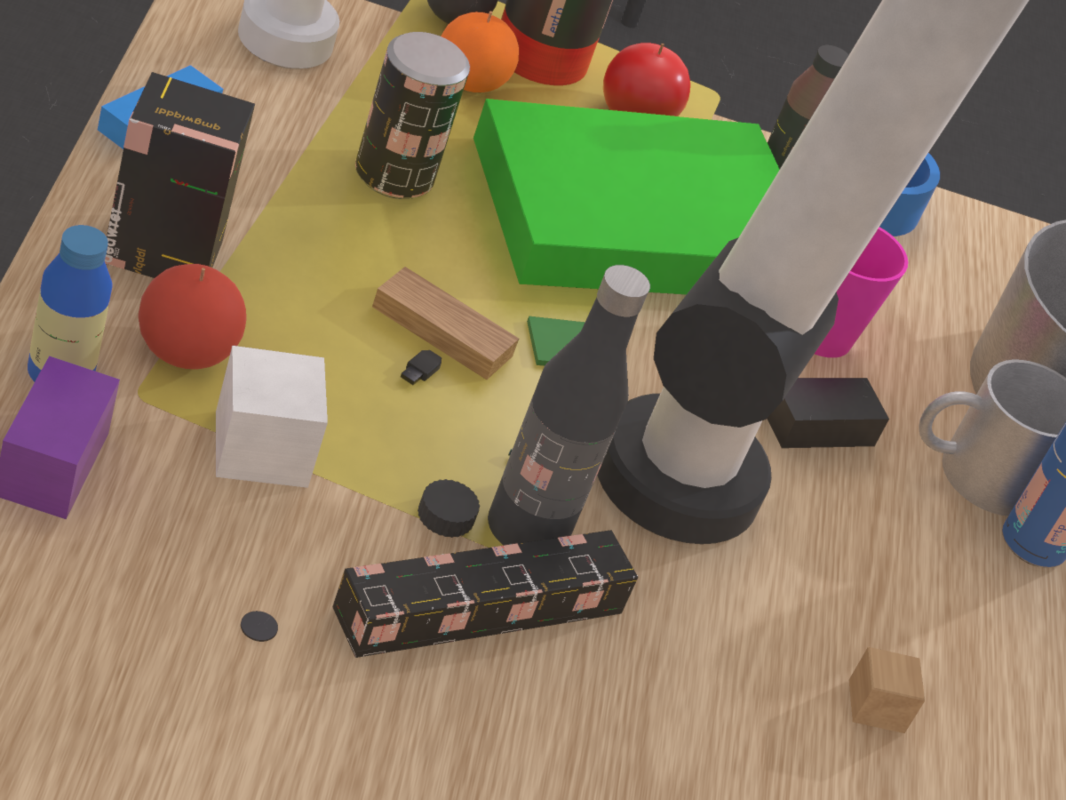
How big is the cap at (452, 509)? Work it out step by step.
Physical size ~ 4.0 cm
Edges: (421, 498), (475, 518)
Size in pixels = sqrt((475 - 421)**2 + (518 - 498)**2) = 58 px
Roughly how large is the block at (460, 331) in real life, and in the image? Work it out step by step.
Physical size ~ 11.1 cm
Edges: (384, 283), (506, 361)
Size in pixels = sqrt((506 - 384)**2 + (361 - 283)**2) = 145 px
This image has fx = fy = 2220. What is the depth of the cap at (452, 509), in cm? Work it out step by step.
Depth = focal length * physical size / size in pixels = 2220 * 4.0 / 58 = 153.1 cm
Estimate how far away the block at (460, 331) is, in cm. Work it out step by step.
Depth = focal length * physical size / size in pixels = 2220 * 11.1 / 145 = 169.9 cm
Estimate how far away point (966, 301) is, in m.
1.898
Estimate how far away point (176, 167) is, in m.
1.567
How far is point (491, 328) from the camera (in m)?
1.670
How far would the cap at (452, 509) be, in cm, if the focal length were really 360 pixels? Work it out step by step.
Depth = focal length * physical size / size in pixels = 360 * 4.0 / 58 = 24.8 cm
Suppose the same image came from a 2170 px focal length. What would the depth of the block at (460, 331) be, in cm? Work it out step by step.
Depth = focal length * physical size / size in pixels = 2170 * 11.1 / 145 = 166.1 cm
